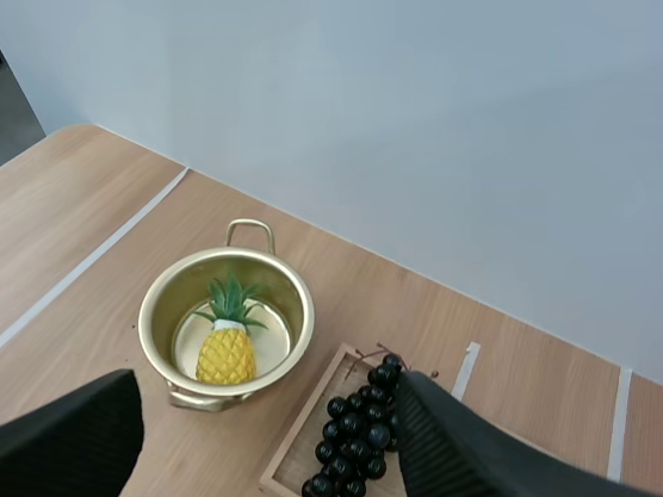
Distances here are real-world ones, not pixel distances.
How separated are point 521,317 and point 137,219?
1.629ft

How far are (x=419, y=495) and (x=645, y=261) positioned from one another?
0.430 m

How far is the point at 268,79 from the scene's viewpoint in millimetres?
486

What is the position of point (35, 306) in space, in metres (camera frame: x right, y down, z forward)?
(-0.331, 0.065, 0.505)

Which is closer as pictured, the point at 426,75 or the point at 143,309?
the point at 426,75

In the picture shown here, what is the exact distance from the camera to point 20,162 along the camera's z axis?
25.37 inches

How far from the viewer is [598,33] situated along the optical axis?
0.323 m

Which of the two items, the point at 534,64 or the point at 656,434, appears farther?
the point at 656,434

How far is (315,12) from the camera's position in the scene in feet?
1.340

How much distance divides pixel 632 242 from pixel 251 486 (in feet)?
1.346

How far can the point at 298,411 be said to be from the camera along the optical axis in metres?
0.461

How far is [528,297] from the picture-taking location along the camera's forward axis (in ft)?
1.727

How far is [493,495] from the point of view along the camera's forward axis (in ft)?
0.210

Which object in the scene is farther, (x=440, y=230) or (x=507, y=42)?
(x=440, y=230)

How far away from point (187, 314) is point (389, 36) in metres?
0.343

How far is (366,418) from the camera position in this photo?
41.4 centimetres

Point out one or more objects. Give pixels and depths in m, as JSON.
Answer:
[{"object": "pot", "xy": [169, 296], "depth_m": 0.473}]

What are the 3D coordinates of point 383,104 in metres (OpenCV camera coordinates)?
(0.049, -0.136, 0.443)
